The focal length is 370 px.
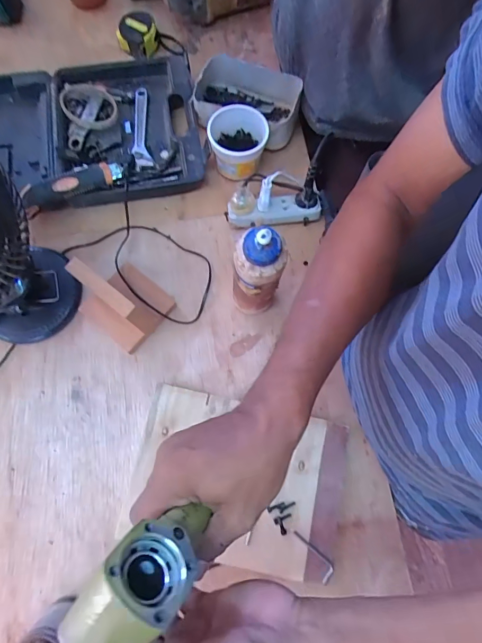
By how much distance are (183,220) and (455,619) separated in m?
0.57

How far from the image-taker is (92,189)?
1.932 ft

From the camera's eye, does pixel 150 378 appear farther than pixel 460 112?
Yes

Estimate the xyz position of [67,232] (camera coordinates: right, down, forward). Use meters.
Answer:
(-0.278, -0.142, 0.600)

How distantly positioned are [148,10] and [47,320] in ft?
2.05

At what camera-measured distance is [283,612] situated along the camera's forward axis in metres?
0.23

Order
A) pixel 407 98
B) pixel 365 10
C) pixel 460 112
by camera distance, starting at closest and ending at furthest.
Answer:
pixel 460 112 → pixel 365 10 → pixel 407 98

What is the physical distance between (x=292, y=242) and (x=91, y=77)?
45.4 cm

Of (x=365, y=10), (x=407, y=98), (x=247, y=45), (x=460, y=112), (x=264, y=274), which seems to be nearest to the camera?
(x=460, y=112)

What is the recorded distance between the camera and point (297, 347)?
287 mm

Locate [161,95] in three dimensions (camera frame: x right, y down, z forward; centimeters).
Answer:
(-14.5, -41.5, 68.7)

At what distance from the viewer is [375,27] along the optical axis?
0.46m

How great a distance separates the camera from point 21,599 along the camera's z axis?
470 millimetres

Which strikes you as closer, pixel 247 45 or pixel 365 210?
pixel 365 210

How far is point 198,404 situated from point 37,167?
1.558ft

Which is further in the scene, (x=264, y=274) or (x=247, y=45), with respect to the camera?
(x=247, y=45)

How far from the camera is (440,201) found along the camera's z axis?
0.889 feet

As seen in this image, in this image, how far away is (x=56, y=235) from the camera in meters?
0.60

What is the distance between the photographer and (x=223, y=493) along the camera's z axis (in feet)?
0.81

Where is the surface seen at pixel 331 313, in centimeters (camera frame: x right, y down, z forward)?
(7.2, -0.7, 29.9)

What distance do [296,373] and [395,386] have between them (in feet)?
0.31

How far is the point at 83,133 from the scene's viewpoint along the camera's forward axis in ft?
2.11

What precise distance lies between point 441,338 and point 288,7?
1.908ft
